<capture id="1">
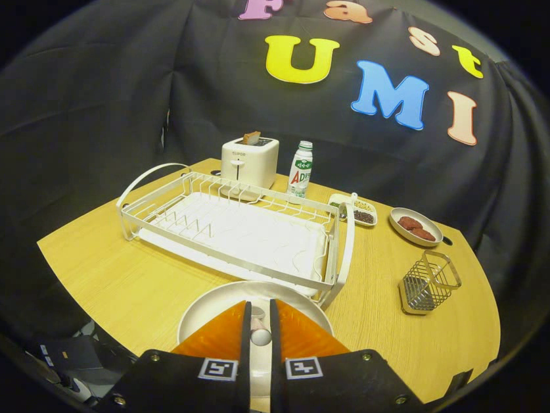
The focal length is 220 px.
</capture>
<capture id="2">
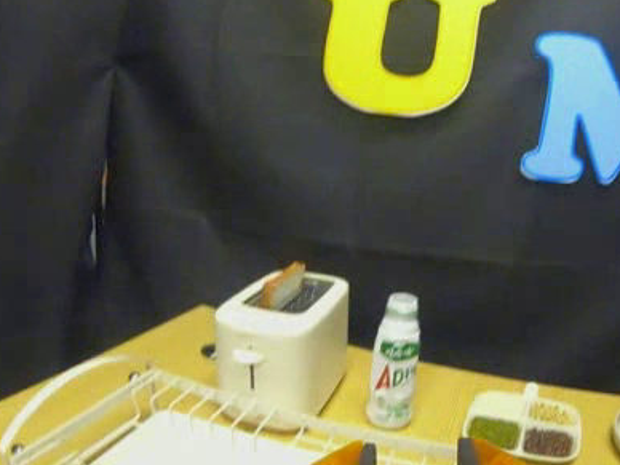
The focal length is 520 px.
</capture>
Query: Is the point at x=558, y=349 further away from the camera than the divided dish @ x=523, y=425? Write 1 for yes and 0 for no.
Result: 1
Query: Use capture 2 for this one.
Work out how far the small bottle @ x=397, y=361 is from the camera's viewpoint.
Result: Close to 58.1 cm.
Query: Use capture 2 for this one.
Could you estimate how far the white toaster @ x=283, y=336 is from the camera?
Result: It's 55.8 cm away.
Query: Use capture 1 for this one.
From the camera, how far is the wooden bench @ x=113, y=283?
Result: That's 26.4 cm.
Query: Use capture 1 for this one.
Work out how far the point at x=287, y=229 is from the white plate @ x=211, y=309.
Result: The distance is about 27.5 cm.
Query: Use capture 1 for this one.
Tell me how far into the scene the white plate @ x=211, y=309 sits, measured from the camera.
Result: The white plate @ x=211, y=309 sits about 23.6 cm away.
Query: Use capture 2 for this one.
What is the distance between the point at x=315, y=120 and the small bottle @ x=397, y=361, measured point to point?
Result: I'd say 58.4 cm.
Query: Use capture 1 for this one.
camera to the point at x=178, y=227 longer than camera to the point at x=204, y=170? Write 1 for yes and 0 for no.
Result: 0
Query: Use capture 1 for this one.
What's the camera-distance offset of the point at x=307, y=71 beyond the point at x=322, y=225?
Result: Around 25.1 cm deeper.
